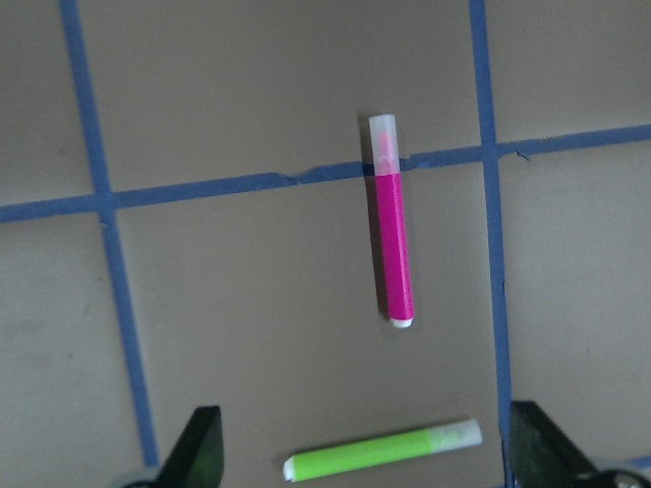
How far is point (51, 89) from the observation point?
269mm

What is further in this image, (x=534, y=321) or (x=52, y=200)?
(x=534, y=321)

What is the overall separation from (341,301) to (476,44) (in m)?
0.179

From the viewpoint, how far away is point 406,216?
300mm

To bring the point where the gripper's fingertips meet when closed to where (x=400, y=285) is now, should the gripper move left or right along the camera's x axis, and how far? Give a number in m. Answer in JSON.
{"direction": "right", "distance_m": 0.033}

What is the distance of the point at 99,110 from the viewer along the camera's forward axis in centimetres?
27.3

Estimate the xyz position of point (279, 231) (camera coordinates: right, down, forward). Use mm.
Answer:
(-30, -8, 294)

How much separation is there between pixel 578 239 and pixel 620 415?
5.33 inches

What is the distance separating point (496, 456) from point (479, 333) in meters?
0.093

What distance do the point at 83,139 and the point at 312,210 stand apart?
14.0cm

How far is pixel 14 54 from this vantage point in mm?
264

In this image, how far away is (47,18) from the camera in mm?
263

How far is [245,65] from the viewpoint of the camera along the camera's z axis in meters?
0.277

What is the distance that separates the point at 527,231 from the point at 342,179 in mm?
127

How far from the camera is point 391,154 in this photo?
0.921 ft

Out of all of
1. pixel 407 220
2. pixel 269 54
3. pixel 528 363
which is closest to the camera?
pixel 269 54

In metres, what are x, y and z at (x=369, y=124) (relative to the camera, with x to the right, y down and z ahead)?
(0.026, -0.073, 0.289)

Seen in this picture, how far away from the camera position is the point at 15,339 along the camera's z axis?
0.288 meters

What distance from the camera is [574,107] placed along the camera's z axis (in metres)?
0.300

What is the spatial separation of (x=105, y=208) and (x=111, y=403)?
12.3 cm

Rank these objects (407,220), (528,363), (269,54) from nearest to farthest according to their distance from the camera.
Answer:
(269,54)
(407,220)
(528,363)

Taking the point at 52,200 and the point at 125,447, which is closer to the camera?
the point at 52,200

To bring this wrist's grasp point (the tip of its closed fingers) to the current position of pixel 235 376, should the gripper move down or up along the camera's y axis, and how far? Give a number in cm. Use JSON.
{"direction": "down", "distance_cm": 2.8}

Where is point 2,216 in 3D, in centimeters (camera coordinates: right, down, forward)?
(-19.1, -1.6, 27.7)

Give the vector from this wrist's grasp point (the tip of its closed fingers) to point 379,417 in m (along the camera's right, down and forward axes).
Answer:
(0.023, 0.059, 0.159)

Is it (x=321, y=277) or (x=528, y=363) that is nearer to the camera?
(x=321, y=277)

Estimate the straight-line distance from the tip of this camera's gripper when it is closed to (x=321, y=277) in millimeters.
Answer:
146
